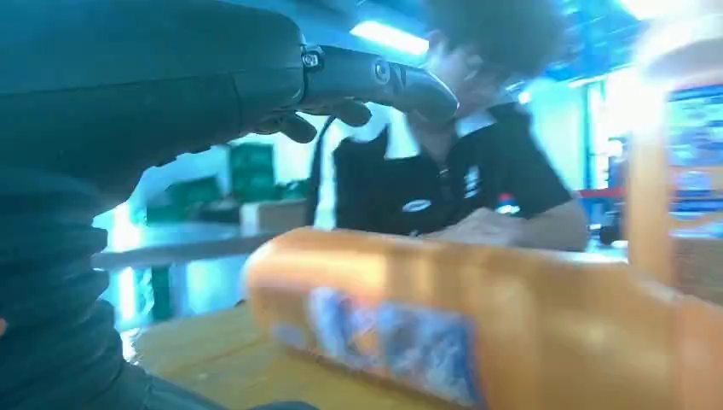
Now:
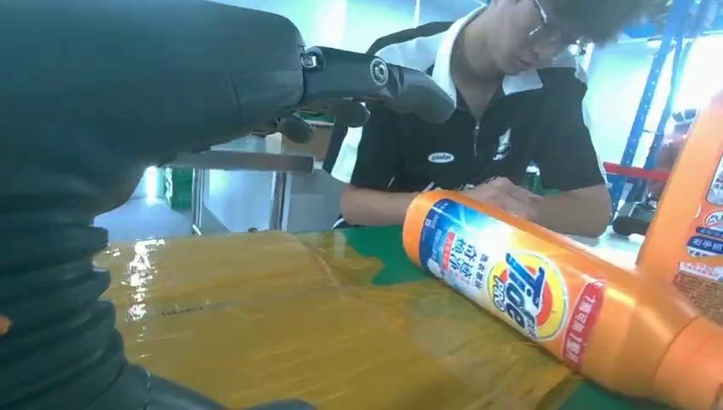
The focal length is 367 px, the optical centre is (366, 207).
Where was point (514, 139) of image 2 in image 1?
[482, 174]
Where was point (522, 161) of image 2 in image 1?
[493, 193]
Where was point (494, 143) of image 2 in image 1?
[462, 182]
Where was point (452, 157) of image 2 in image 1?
[427, 203]
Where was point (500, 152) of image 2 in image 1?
[470, 189]
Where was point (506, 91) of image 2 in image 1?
[462, 133]
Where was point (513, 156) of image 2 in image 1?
[484, 191]
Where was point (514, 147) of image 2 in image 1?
[484, 181]
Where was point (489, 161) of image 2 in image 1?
[462, 200]
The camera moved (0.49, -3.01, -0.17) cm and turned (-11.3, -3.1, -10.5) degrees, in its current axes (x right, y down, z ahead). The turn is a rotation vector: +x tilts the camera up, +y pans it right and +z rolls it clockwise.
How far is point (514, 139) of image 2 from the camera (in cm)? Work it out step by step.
Match in image 1: (482, 174)
Lens distortion: small
With the camera's turn undone = (482, 174) rotated by (11.3, 3.1, 10.5) degrees = (520, 123)
Disparity in y = 123 - 139 = -16 px
Pixels from centre = 123 - 207 = -84 px
Depth = (focal length · move down - pixels from centre · move ahead) / disparity = (367 · (-3.01) - (-84) · (-0.17)) / (-16) = (-1104.67 - 14.28) / (-16) = -1118.95 / (-16) = 69.9 cm
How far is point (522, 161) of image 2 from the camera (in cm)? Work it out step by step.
Match in image 1: (493, 193)
Lens distortion: small
With the camera's turn undone = (493, 193) rotated by (11.3, 3.1, 10.5) degrees = (526, 145)
Disparity in y = 145 - 161 = -16 px
Pixels from centre = 145 - 207 = -62 px
Depth = (focal length · move down - pixels from centre · move ahead) / disparity = (367 · (-3.01) - (-62) · (-0.17)) / (-16) = (-1104.67 - 10.54) / (-16) = -1115.21 / (-16) = 69.7 cm
